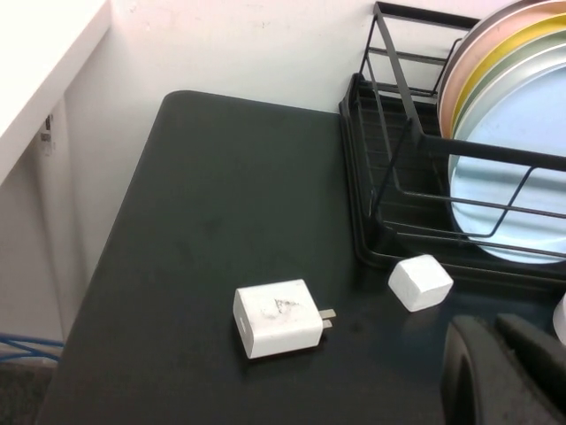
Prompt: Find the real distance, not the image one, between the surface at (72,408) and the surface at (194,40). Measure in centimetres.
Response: I get 50.5 cm.

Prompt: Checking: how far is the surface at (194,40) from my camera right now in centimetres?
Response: Looks like 69.3 cm.

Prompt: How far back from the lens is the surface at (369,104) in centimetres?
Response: It's roughly 70.9 cm from the lens.

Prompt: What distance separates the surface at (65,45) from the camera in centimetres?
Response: Close to 55.0 cm.

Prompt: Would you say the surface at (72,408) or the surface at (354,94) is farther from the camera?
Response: The surface at (354,94), I'd say.

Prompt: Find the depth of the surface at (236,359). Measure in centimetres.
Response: I'd say 37.3 cm.

